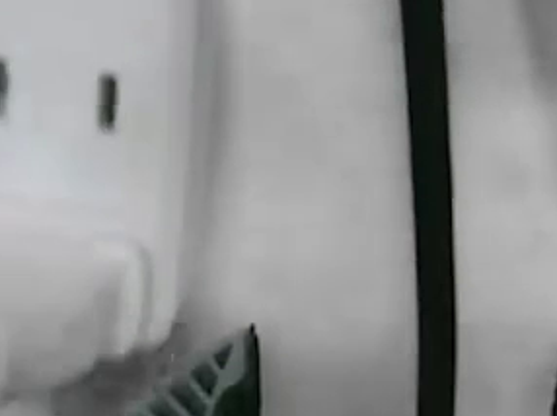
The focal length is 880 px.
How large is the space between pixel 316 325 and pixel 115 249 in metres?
0.034

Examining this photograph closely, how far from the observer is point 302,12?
0.386 ft

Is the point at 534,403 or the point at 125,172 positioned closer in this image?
the point at 125,172

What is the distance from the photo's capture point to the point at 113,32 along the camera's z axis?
109mm

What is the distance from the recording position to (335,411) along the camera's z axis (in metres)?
0.139

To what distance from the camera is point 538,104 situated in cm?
12.0

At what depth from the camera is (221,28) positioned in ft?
0.389

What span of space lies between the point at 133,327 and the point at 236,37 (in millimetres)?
41

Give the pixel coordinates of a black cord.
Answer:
[421, 140]

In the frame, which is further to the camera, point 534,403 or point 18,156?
point 534,403

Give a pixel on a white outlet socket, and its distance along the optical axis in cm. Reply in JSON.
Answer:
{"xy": [57, 100], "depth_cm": 11.3}

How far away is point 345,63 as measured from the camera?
12.0 cm

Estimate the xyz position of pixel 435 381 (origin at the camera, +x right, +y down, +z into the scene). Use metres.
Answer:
(0.024, 0.027, 0.135)

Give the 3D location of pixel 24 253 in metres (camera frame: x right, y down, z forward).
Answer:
(-0.033, 0.006, 0.116)

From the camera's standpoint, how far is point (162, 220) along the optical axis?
118mm

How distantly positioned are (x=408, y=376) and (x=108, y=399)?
48 millimetres

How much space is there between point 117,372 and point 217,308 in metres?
0.020

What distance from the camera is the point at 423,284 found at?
129 millimetres
